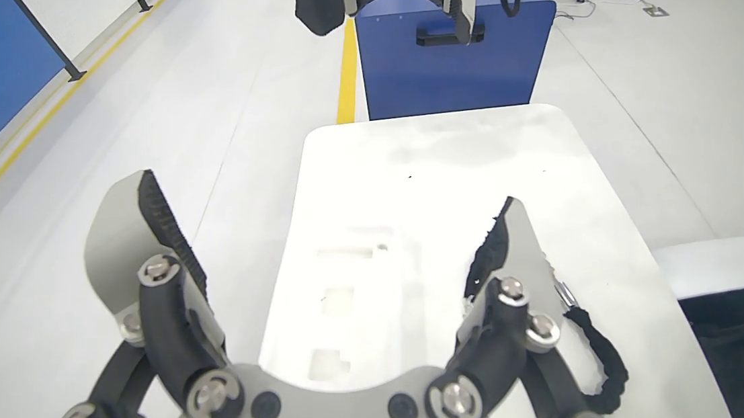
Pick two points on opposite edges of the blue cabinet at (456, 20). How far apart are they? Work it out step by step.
True size ≈ 40.7 cm
Edge pixels: (356, 31), (555, 11)
Size in pixels = √((555 − 356)² + (31 − 11)²) = 200 px
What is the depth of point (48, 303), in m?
1.33
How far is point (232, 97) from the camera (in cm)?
211.3
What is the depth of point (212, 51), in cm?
261.6
